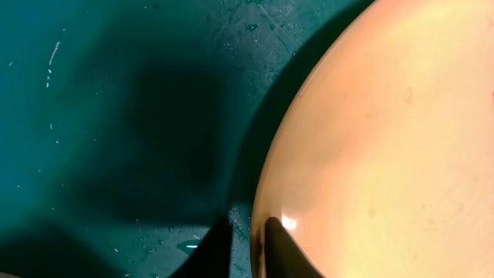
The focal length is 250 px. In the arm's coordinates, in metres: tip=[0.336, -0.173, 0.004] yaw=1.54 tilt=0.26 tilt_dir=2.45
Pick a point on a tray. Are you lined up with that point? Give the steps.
Tray: pixel (116, 116)
Spot straight below the gripper: (243, 219)
Error right in the image ≈ -0.043 m
Error up in the image ≈ 0.043 m
Image right, in the arm's axes = (cos(yaw), sin(yaw)) = (cos(1.54), sin(1.54)) = (0.031, 1.000)
Image up, in the arm's axes = (-sin(yaw), cos(yaw)) = (-1.000, 0.031)
Move = error right × image right + error up × image up = -0.043 × (0.031, 1.000) + 0.043 × (-1.000, 0.031) = (-0.044, -0.042) m
Goal = tip + move = (0.336, -0.173) + (-0.044, -0.042) = (0.292, -0.215) m
Distance to move = √((-0.044)² + (-0.042)²) = 0.061 m
Lined up (within 0.02 m)? 0.061 ≥ 0.02, so no
